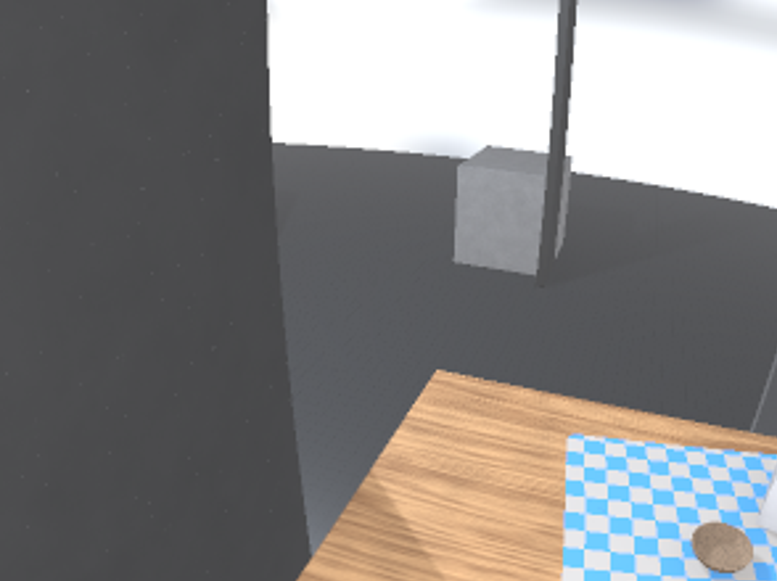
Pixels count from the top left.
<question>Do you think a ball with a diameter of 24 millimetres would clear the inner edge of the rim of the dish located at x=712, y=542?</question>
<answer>yes</answer>
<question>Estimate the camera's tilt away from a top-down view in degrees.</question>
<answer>65</answer>
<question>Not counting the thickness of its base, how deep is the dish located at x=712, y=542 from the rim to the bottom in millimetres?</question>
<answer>10</answer>
